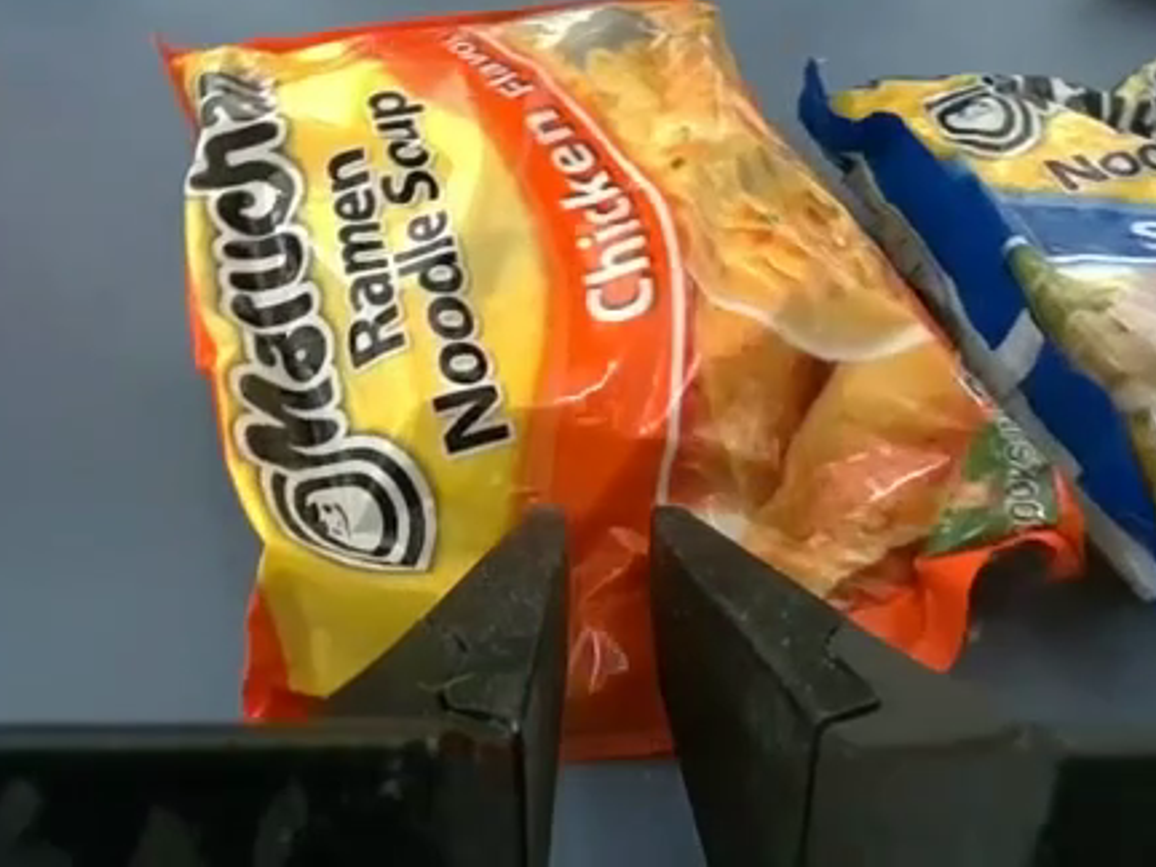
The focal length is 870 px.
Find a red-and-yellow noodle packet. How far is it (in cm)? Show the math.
Location: (549, 301)
Edge pixels: (219, 426), (936, 334)
Size in pixels = sqrt((936 - 219)**2 + (426 - 334)**2) = 723 px
True size ~ 9.1 cm
Depth = focal length * true size / size in pixels = 870 * 9.1 / 723 = 11.0 cm
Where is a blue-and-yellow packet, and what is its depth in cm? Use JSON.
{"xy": [1125, 226], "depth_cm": 13.6}
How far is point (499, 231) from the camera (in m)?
0.116
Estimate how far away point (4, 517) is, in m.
0.127
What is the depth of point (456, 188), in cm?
12.0
